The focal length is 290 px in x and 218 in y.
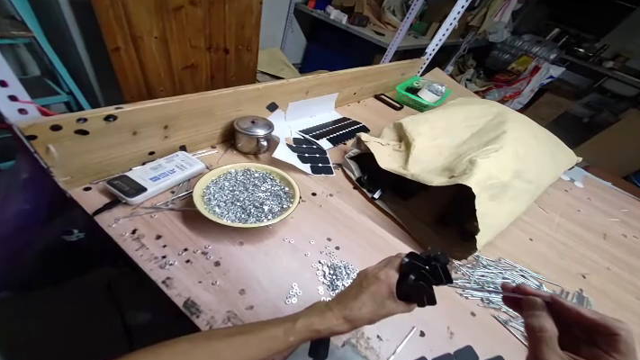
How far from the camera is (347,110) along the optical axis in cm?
91.4

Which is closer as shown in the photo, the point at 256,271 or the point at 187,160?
the point at 256,271

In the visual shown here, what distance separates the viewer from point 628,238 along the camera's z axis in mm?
775

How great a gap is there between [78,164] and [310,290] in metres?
0.450

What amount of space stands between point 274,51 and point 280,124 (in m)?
1.287

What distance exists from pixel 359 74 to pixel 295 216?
0.604 m

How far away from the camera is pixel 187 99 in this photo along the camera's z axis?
515mm

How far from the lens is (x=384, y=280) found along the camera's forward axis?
1.131 feet

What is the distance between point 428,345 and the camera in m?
0.449

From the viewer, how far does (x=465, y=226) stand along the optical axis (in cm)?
59.9

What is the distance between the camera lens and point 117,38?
1.019 m

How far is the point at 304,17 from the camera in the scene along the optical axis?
1.866 metres

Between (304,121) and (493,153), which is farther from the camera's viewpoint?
(304,121)

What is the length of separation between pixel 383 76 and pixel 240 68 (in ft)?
2.841

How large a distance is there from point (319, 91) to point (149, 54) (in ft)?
2.710

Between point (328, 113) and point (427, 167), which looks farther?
point (328, 113)

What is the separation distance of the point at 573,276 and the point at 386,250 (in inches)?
17.82

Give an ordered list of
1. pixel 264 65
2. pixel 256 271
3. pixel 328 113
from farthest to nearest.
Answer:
pixel 264 65
pixel 328 113
pixel 256 271

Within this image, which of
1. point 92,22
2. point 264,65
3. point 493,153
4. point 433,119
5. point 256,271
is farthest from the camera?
point 264,65

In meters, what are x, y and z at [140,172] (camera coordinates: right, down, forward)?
(-0.314, -0.021, 0.545)

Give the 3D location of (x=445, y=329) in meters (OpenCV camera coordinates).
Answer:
(0.200, 0.310, 0.474)

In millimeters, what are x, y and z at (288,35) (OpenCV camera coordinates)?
(-224, -1392, 1996)

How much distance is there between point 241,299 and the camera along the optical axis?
0.450 metres
